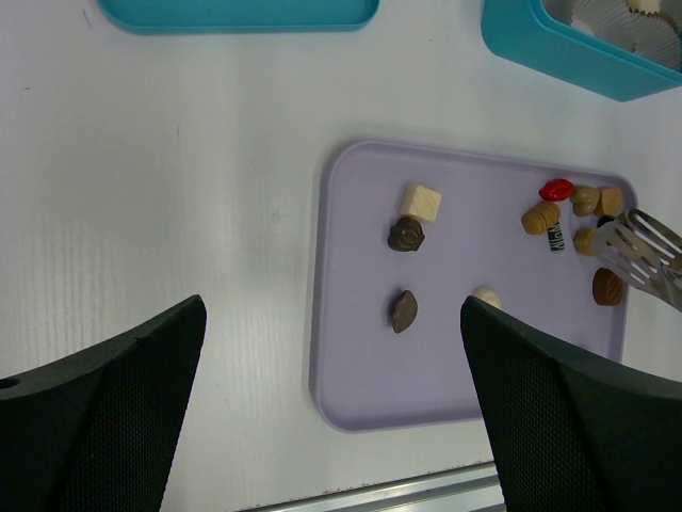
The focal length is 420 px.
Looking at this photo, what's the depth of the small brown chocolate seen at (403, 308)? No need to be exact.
32 cm

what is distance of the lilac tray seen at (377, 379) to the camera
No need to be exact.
33 cm

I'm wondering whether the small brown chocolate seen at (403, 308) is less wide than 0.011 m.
no

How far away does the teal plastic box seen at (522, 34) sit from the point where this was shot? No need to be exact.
31 cm

